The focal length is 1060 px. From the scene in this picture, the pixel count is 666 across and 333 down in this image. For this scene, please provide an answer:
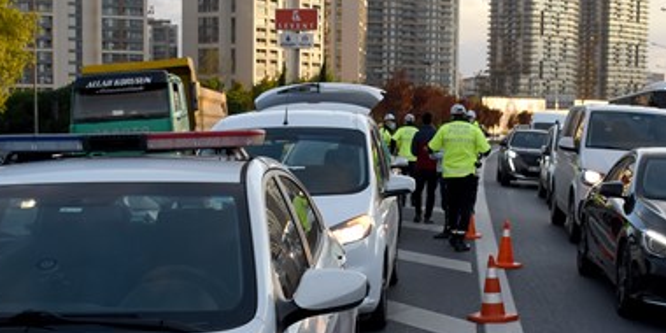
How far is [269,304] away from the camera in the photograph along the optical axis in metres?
3.59

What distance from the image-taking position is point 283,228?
14.7 ft

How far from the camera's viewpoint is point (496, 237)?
15.7 metres

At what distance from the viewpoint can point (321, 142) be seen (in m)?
9.76

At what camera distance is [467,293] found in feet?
34.7

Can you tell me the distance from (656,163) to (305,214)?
6.54 metres

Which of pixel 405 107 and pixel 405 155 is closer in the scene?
pixel 405 155

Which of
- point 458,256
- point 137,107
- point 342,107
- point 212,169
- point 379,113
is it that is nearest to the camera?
point 212,169

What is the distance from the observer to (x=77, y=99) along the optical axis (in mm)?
23932

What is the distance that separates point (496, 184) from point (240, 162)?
25.3m

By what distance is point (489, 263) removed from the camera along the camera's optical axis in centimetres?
901

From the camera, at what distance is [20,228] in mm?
4063

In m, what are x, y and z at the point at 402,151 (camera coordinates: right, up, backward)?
(1.22, 0.26, -18.81)

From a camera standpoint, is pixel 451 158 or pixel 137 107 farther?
pixel 137 107

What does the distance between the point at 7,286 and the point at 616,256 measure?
23.6 ft

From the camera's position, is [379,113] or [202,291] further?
[379,113]

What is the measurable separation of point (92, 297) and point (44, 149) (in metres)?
1.25

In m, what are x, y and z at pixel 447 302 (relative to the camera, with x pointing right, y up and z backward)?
(1.08, -1.28, -10.02)

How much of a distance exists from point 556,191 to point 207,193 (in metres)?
14.4

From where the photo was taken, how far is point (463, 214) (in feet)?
45.8

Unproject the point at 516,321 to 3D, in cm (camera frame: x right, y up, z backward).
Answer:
(156, -132, -910)

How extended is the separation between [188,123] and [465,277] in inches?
626

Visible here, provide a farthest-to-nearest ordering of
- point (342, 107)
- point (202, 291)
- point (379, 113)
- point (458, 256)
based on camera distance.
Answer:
point (379, 113)
point (342, 107)
point (458, 256)
point (202, 291)
